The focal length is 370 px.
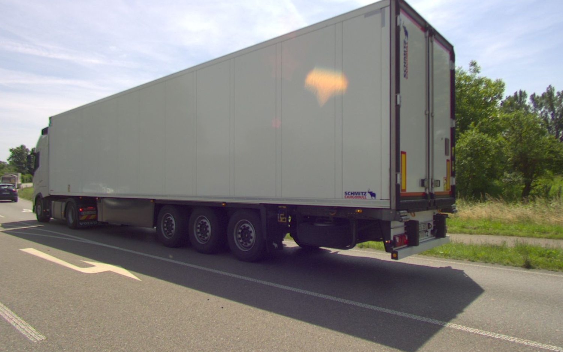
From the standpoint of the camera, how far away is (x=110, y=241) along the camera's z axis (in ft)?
31.3

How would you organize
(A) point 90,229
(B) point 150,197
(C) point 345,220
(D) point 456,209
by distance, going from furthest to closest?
(A) point 90,229, (B) point 150,197, (C) point 345,220, (D) point 456,209

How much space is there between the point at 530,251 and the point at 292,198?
5482 mm

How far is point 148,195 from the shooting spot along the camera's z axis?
30.1 feet

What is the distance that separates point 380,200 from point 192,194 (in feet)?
14.0

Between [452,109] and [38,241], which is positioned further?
[38,241]

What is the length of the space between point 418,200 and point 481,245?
5.14m

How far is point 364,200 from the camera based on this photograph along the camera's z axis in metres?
5.43

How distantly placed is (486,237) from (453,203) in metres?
7.31

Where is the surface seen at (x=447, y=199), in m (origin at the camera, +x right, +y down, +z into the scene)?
(2.09, 0.29, 4.81)

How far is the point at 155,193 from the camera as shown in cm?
896

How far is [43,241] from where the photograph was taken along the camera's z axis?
948 cm

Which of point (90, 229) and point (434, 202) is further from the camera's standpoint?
point (90, 229)

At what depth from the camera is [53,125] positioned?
14070mm

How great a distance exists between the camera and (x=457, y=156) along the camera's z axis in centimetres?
468

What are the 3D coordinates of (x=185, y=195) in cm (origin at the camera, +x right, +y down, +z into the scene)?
(-213, 42, 819)

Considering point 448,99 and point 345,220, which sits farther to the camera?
point 345,220

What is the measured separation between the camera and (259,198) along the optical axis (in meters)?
6.83

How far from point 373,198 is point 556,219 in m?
9.76

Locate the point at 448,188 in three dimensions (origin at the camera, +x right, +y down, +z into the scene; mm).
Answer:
(2063, 152, 4731)

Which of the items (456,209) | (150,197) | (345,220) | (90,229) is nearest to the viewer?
(456,209)

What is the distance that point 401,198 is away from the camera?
5.23 meters

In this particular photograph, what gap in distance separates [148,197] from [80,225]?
4.28 m
